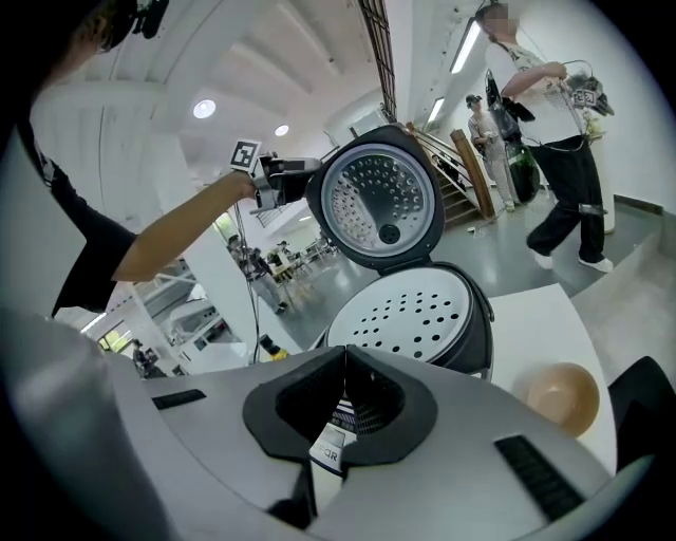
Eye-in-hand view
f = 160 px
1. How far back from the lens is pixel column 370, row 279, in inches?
90.3 in.
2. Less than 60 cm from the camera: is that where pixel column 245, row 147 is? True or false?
True
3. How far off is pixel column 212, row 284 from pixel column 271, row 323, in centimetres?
Around 53.1 cm, point to point.
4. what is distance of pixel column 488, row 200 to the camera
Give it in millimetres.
Its depth is about 1646 mm.
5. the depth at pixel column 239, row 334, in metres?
About 1.027 m.
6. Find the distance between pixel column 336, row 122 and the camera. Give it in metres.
Close to 5.025 m.
